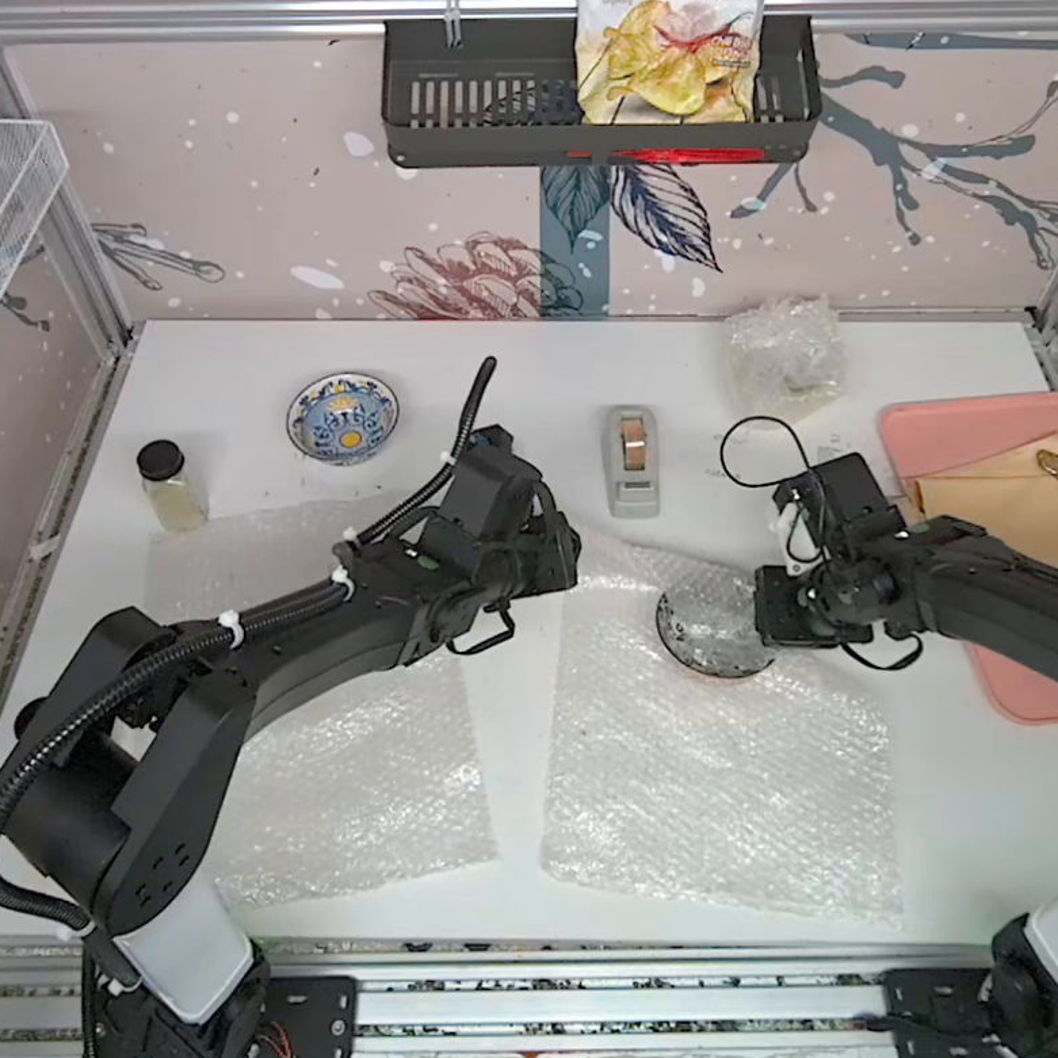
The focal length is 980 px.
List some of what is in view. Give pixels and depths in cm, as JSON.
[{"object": "blue yellow patterned bowl", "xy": [337, 417], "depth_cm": 111.8}, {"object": "glass jar black lid", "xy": [180, 505], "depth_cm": 101.3}, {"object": "gold spoon", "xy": [1046, 458], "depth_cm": 108.3}]
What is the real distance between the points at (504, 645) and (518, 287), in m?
0.58
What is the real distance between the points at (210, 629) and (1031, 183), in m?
1.02
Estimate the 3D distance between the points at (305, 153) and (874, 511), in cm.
71.6
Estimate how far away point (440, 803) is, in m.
0.85
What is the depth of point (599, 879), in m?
0.81
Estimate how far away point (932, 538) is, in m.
0.68
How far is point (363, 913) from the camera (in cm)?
81.1
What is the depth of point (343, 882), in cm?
80.9
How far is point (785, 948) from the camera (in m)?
0.80
